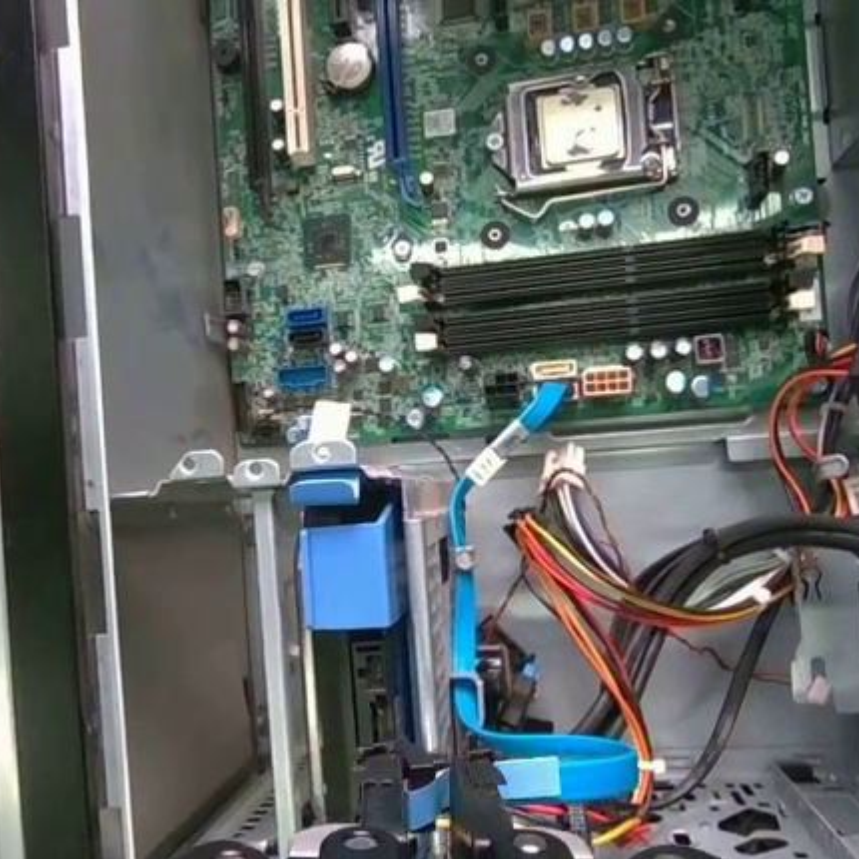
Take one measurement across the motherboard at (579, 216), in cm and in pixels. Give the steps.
Actual size ≈ 25.1 cm
Endpoints: (223, 222), (822, 213)
Size in pixels = √((822 − 223)² + (222 − 213)²) = 599 px
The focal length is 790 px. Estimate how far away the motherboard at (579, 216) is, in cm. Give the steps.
Depth = focal length × actual size / size in pixels = 790 × 25.1 / 599 = 33.1 cm
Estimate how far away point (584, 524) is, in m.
0.316
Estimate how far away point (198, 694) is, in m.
0.306
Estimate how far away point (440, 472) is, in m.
0.344
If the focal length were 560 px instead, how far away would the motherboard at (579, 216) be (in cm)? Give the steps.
Depth = focal length × actual size / size in pixels = 560 × 25.1 / 599 = 23.5 cm
